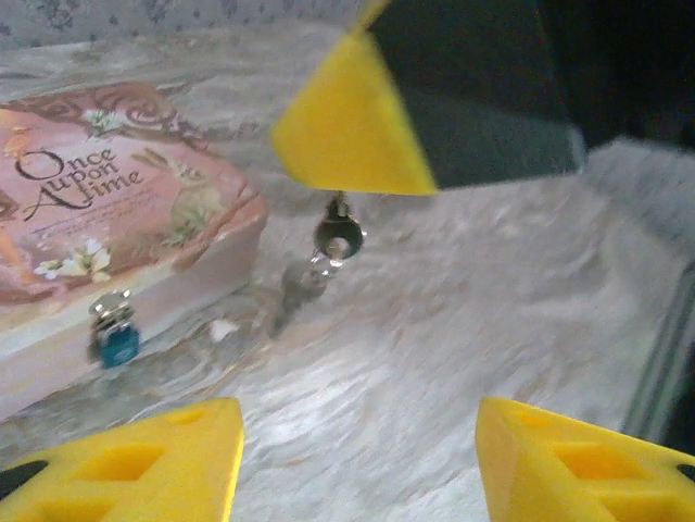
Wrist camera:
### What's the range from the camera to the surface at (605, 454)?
6.9 cm

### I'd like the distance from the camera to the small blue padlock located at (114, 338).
26.0 cm

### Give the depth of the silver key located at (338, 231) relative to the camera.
12.1 cm

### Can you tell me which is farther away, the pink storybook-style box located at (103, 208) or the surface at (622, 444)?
the pink storybook-style box located at (103, 208)

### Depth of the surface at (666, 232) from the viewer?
66.6 cm

